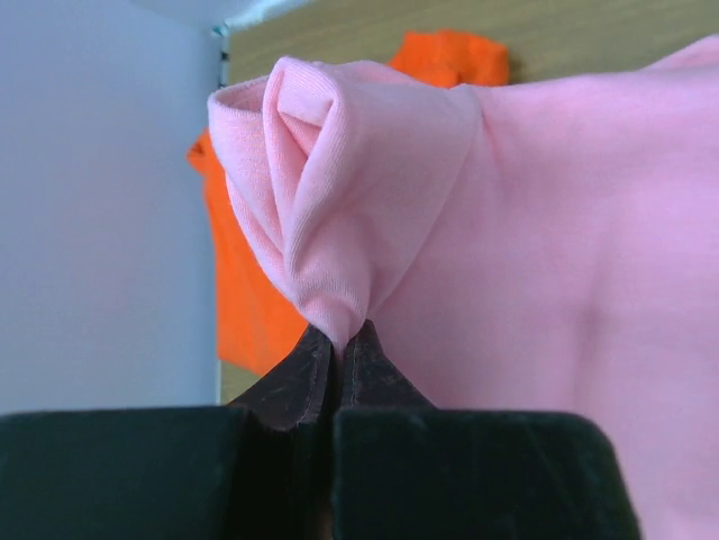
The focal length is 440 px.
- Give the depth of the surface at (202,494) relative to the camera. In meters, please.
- Approximately 0.030 m.
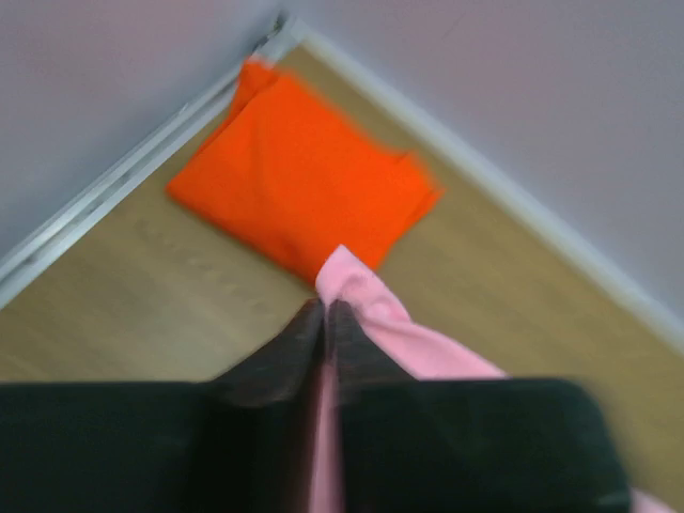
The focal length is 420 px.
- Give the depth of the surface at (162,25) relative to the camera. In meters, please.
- Approximately 0.393 m.
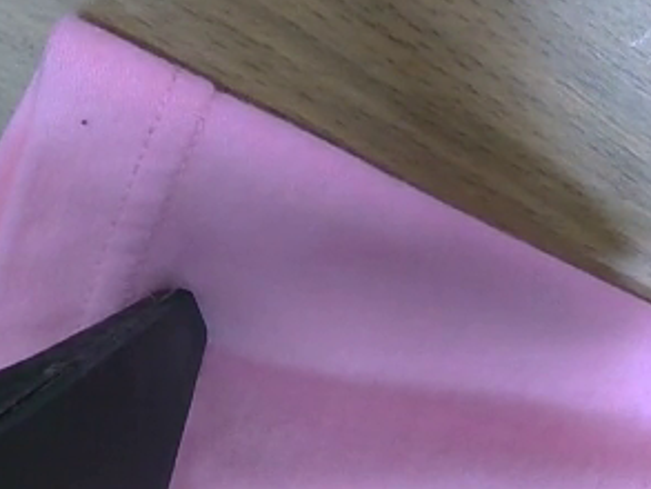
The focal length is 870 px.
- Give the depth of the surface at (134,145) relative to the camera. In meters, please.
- Approximately 0.143 m.
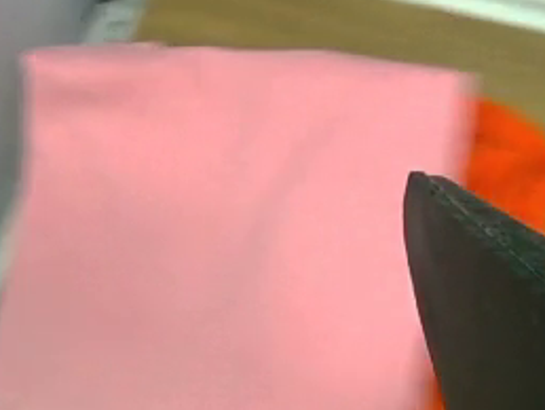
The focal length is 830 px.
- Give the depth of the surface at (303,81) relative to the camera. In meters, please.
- Approximately 0.406 m.
